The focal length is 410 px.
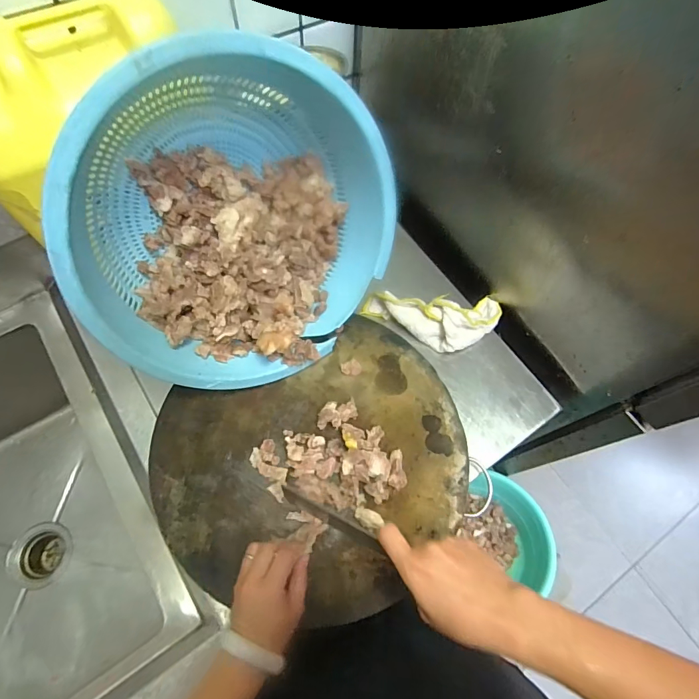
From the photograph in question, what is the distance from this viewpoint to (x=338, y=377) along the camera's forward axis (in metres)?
0.573

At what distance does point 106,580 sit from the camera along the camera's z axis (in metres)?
0.751

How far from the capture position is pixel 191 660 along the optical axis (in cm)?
47.2

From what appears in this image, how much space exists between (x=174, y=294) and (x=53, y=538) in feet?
2.179

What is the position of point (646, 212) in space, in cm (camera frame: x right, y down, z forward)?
(42.7, -19.6, 58.5)

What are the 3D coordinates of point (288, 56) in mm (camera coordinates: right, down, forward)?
(-57, -275, 382)

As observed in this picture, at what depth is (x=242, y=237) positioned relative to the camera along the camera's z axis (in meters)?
0.520

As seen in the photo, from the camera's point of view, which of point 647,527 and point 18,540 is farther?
point 647,527

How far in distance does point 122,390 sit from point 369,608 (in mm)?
440

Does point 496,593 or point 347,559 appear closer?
point 496,593

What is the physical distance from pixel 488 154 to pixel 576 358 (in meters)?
0.298

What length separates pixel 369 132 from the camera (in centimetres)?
45.9

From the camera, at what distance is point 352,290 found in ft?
1.886

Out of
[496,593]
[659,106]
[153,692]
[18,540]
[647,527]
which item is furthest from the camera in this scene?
[647,527]

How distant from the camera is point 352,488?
0.503 m

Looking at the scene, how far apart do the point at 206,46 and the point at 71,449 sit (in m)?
0.799

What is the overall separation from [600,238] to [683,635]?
124.8cm

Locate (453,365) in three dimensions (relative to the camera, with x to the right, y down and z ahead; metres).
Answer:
(0.159, 0.024, 0.622)

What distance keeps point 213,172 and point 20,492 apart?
76.2cm

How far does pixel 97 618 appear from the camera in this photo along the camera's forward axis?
0.724 m

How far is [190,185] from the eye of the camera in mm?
496

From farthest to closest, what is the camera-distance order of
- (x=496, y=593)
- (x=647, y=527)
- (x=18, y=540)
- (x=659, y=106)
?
(x=647, y=527) → (x=18, y=540) → (x=659, y=106) → (x=496, y=593)

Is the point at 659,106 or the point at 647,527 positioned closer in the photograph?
the point at 659,106
